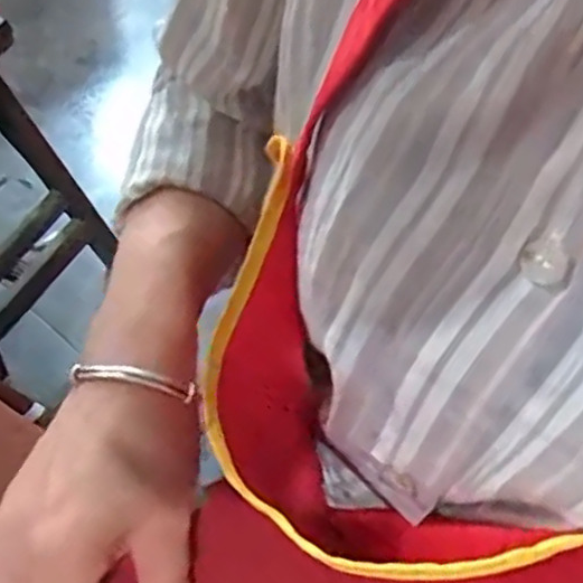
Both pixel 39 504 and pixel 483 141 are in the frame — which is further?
pixel 39 504

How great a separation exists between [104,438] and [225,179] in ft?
0.439

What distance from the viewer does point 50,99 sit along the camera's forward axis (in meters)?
1.492

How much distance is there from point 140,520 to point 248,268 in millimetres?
96

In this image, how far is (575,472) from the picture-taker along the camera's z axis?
168 millimetres

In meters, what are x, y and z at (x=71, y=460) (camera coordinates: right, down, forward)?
(-0.076, 0.058, 0.246)

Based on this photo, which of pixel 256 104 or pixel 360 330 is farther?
pixel 256 104

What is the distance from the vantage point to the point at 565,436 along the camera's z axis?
0.172 metres

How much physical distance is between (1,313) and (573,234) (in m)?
0.843

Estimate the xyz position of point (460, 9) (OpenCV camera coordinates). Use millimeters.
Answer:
(42, -71, 184)

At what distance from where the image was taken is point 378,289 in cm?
19.1

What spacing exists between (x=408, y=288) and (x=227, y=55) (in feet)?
0.570

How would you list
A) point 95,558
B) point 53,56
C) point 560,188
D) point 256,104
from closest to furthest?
point 560,188 < point 95,558 < point 256,104 < point 53,56

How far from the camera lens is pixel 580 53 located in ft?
0.509

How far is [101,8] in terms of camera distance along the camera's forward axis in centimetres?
207.7

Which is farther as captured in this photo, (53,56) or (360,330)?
(53,56)

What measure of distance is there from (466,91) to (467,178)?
2.1 cm

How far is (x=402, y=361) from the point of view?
19.3 cm

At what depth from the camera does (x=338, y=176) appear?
201mm

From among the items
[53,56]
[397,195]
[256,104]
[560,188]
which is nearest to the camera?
[560,188]

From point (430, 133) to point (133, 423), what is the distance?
14.3cm

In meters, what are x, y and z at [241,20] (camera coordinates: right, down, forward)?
(-0.021, -0.115, 0.301)

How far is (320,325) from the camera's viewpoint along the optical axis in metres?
0.207
